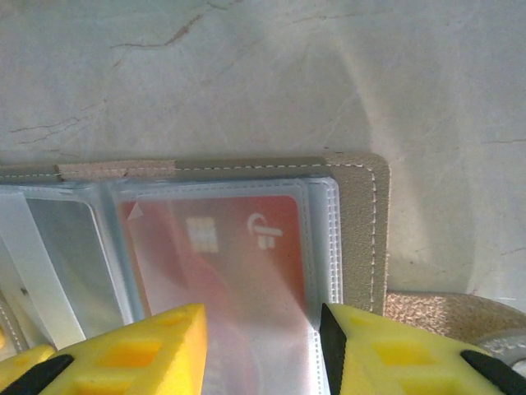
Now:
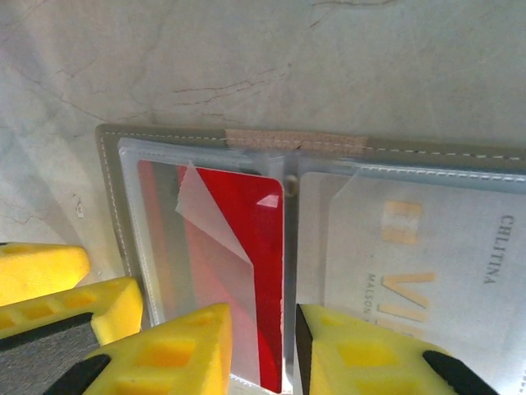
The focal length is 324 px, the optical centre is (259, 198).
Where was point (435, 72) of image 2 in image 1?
[216, 100]
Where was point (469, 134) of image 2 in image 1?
[253, 149]
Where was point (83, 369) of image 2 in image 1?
on the gripper
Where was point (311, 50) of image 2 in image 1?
[119, 87]
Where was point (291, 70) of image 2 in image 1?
[107, 105]
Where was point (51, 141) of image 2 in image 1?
out of view
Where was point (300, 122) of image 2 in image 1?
[125, 151]
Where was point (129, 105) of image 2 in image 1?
out of view
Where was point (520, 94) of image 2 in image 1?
[279, 113]
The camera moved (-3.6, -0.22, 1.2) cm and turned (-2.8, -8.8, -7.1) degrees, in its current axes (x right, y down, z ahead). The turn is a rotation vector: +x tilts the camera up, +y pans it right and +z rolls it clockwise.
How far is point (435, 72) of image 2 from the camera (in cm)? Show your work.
In image 1: (216, 100)
Lens distortion: small
Corrected for the turn = (216, 100) rotated by (2.8, 8.8, 7.1) degrees = (279, 82)
Shift in x = 279 - 435 = -156 px
Pixels from centre = 279 - 259 = 20 px
Depth = (focal length * move right - pixels from centre * move ahead) / shift = (324 * (-3.6) - 20 * 1.2) / (-156) = (-1166.4 - 24) / (-156) = -1190.4 / (-156) = 7.6 cm
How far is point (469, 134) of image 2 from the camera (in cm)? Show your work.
In image 1: (253, 149)
Lens distortion: small
Corrected for the turn = (253, 149) rotated by (2.8, 8.8, 7.1) degrees = (310, 135)
Shift in x = 310 - 469 = -159 px
Pixels from centre = 310 - 259 = 51 px
Depth = (focal length * move right - pixels from centre * move ahead) / shift = (324 * (-3.6) - 51 * 1.2) / (-159) = (-1166.4 - 61.2) / (-159) = -1227.6 / (-159) = 7.7 cm
